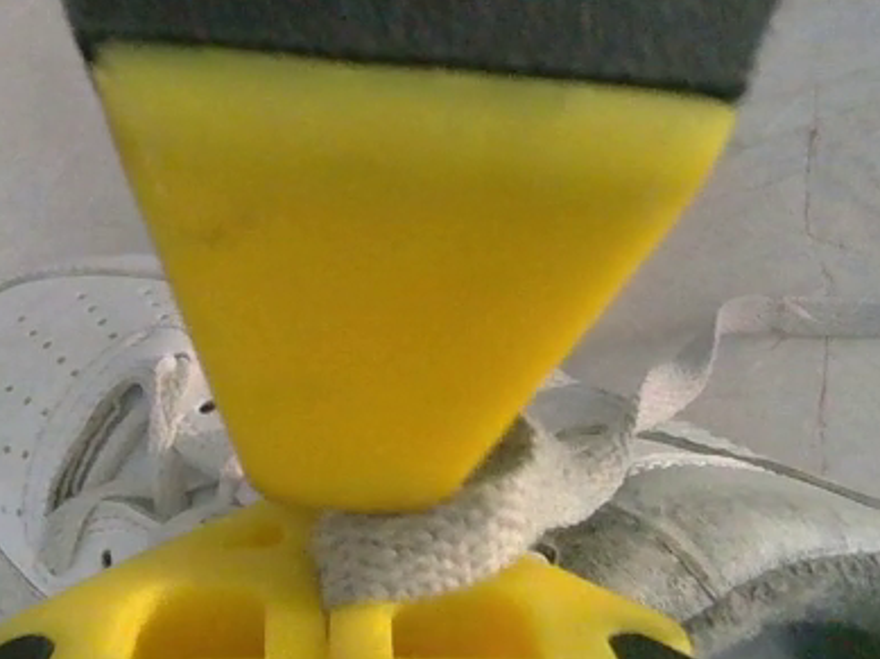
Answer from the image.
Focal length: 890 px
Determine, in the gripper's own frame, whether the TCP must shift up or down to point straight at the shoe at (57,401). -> down
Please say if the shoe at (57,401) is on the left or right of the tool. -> left
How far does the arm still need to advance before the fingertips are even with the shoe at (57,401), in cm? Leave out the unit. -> 7.9
